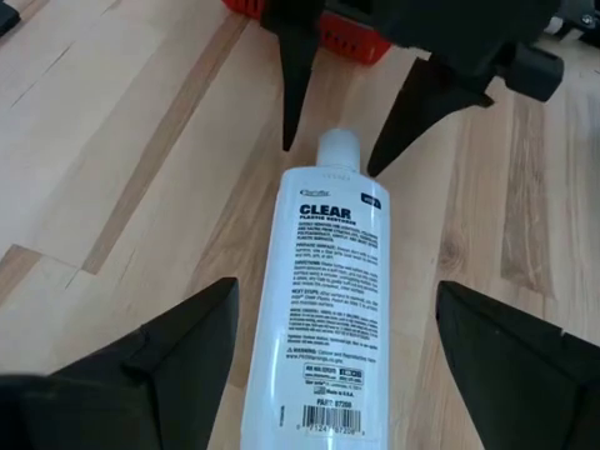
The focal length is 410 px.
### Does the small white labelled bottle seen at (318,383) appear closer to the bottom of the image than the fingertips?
Yes.

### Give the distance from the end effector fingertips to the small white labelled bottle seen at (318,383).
The small white labelled bottle is located 9 cm from the end effector's fingertips.

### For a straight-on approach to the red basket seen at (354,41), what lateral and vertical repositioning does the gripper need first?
Centering the claw on the red basket seen at (354,41) means moving it 3 cm to the right and 8 cm up.

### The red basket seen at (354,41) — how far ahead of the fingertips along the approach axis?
Moving straight along its axis, the tool tip reaches the level of the red basket seen at (354,41) after 23 cm.

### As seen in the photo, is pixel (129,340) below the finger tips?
Yes.

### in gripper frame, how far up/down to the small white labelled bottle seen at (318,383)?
The TCP, moving up or down in the end effector's frame to center on the small white labelled bottle seen at (318,383), needs to go 7 cm down.

